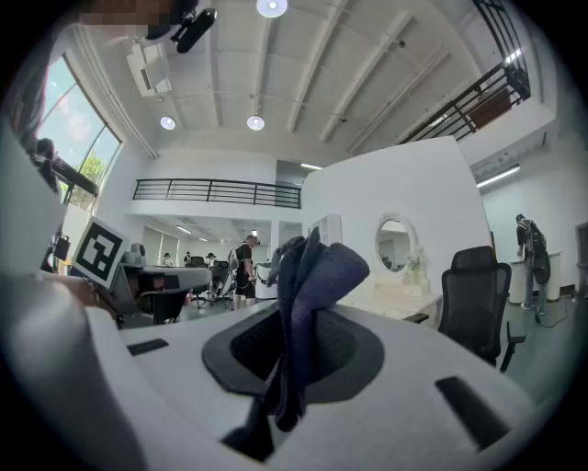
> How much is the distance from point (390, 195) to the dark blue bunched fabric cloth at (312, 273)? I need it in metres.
1.72
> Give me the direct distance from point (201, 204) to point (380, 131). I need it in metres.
6.97
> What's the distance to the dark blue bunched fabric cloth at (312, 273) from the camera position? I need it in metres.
0.09
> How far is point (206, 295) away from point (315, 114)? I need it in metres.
6.89
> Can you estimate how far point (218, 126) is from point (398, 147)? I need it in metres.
5.86
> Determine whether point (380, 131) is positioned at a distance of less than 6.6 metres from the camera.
yes
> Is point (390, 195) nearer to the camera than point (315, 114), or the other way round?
point (390, 195)
